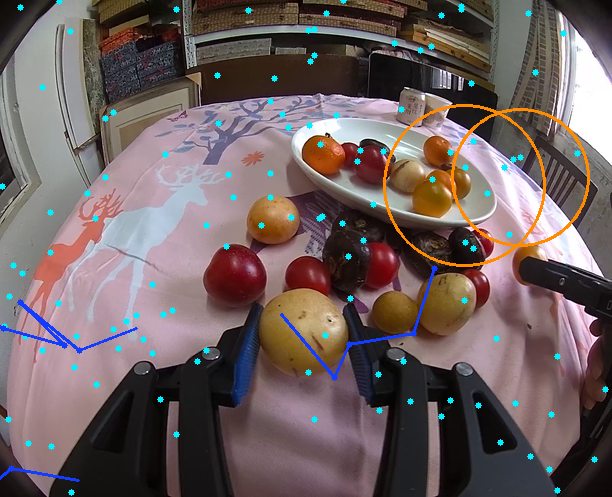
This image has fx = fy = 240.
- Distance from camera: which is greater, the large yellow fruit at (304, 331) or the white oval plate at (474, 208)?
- It would be the white oval plate.
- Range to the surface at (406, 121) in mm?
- About 456 millimeters.
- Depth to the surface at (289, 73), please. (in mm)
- Depth: 945 millimeters.
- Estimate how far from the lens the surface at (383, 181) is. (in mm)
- Maybe 239 millimeters.
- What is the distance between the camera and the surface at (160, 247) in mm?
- Approximately 179 millimeters.
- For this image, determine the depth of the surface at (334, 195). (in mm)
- 198 millimeters, roughly.
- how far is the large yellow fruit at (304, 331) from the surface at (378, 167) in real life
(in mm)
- About 186 millimeters.
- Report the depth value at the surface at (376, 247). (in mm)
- Close to 155 millimeters.
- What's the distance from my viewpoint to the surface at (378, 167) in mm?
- It's roughly 216 millimeters from the lens.
